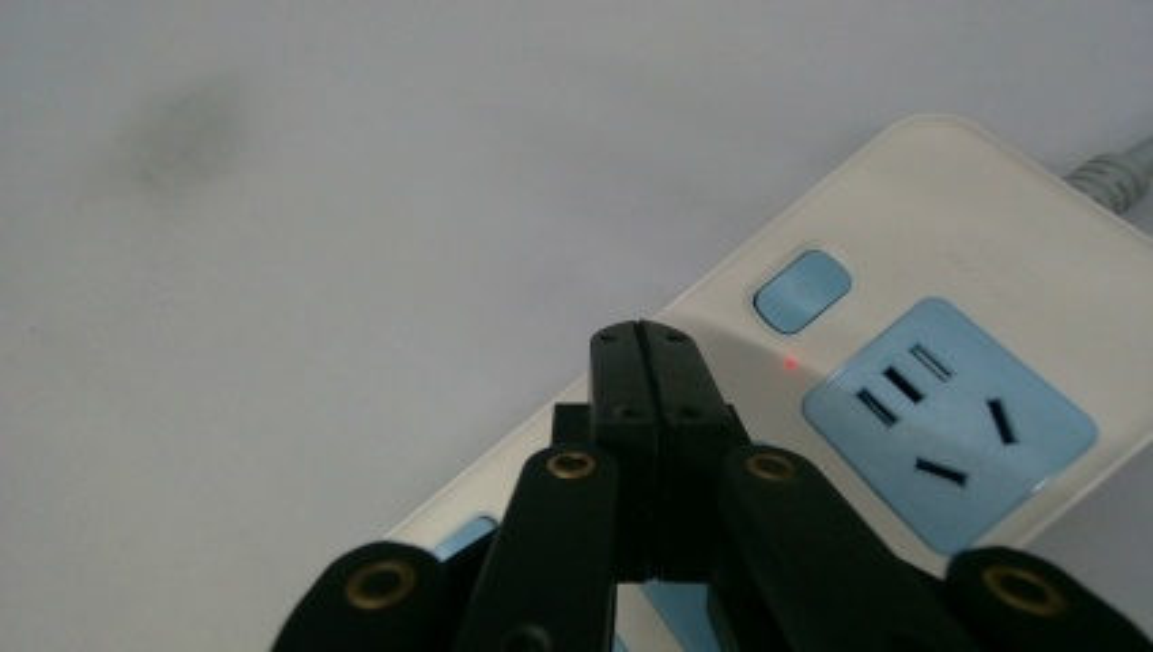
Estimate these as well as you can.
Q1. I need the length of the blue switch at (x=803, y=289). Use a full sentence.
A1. The span of the blue switch at (x=803, y=289) along its longest direction is 18 mm.

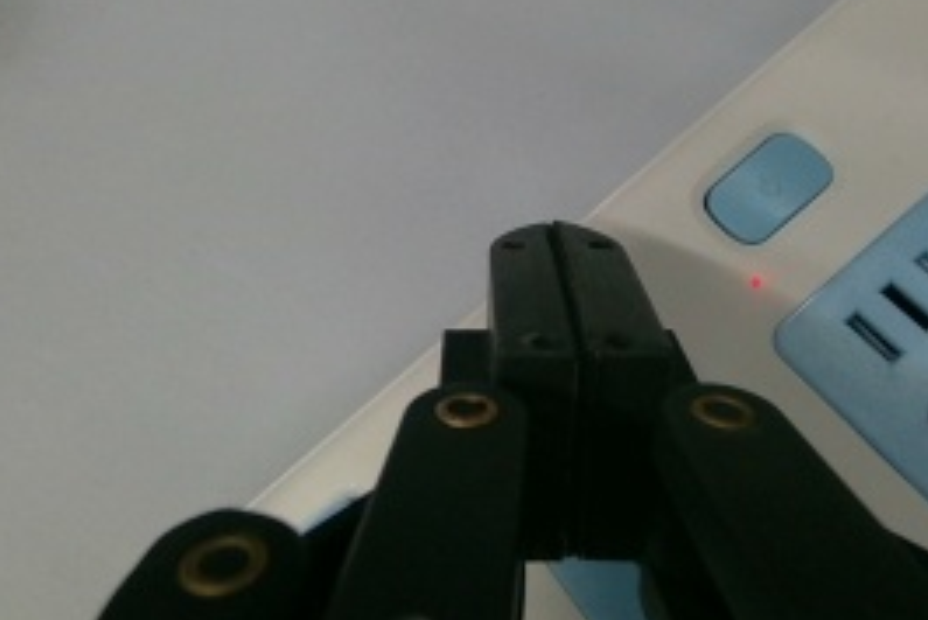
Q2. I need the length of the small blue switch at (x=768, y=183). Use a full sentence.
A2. The span of the small blue switch at (x=768, y=183) along its longest direction is 19 mm.

